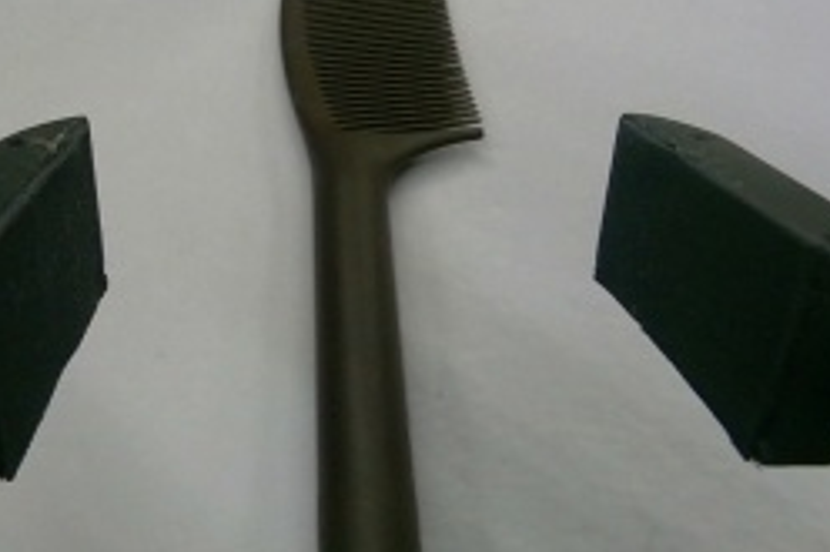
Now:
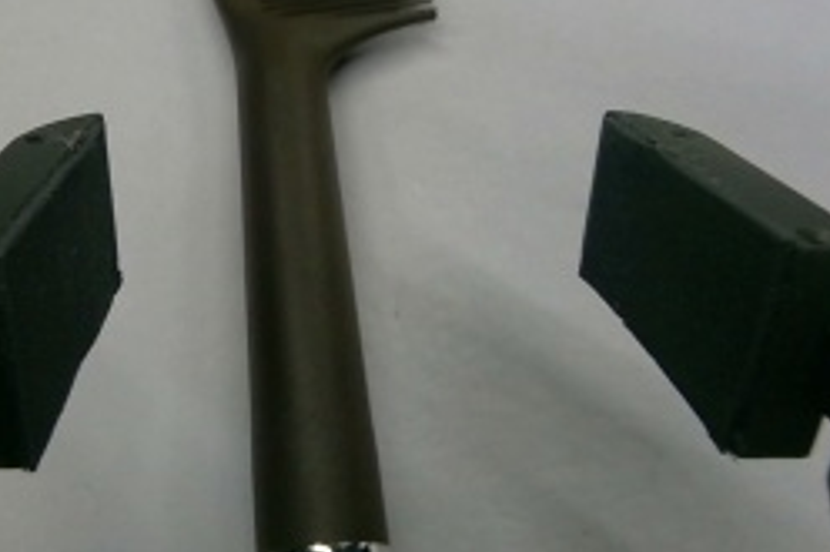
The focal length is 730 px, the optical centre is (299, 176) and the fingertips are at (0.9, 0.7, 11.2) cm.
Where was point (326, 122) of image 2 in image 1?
[385, 224]
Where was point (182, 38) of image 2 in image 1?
[264, 139]
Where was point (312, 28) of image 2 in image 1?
[376, 141]
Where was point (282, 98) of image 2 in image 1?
[349, 197]
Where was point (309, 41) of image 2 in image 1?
[373, 153]
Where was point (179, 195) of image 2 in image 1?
[258, 279]
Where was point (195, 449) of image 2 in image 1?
[266, 497]
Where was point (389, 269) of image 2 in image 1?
[433, 353]
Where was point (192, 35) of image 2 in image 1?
[274, 138]
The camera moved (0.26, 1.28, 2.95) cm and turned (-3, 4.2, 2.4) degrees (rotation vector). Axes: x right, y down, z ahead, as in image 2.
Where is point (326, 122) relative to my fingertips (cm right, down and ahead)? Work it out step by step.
In image 1: (385, 224)
Lens distortion: small
Without the rotation = (385, 224) rotated by (3, -4.2, -2.4) degrees = (332, 183)
Disparity in y = 183 − 122 = 61 px
Pixels from centre = 183 − 176 = 7 px
Depth = (focal length × move down − pixels from centre × move ahead) / disparity = (730 × 1.28 − 7 × 2.95) / 61 = (934.4 − 20.65) / 61 = 913.75 / 61 = 15.0 cm
Right of the camera = (x − centre x) × depth / focal length = (326 − 299) × 15.0 / 730 = 0.6 cm
Down from the camera = (y − centre y) × depth / focal length = (122 − 176) × 15.0 / 730 = -1.1 cm
From the fingertips = (right, down, depth) − fingertips = (0.6, -1.1, 15.0) − (0.9, 0.7, 11.2) = (-0.3, -1.8, 3.8) cm
Would the fingertips close on that exact spot? no
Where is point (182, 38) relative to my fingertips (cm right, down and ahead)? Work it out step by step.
In image 1: (264, 139)
Lens distortion: small
Without the rotation = (264, 139) rotated by (3, -4.2, -2.4) degrees = (207, 103)
Disparity in y = 103 − 38 = 65 px
Pixels from centre = 103 − 176 = -73 px
Depth = (focal length × move down − pixels from centre × move ahead) / disparity = (730 × 1.28 − (-73) × 2.95) / 65 = (934.4 − (-215.35)) / 65 = 1149.75 / 65 = 17.7 cm
Right of the camera = (x − centre x) × depth / focal length = (182 − 299) × 17.7 / 730 = -2.8 cm
Down from the camera = (y − centre y) × depth / focal length = (38 − 176) × 17.7 / 730 = -3.3 cm
From the fingertips = (right, down, depth) − fingertips = (-2.8, -3.3, 17.7) − (0.9, 0.7, 11.2) = (-3.7, -4.0, 6.5) cm
Would the fingertips close on that exact spot? no
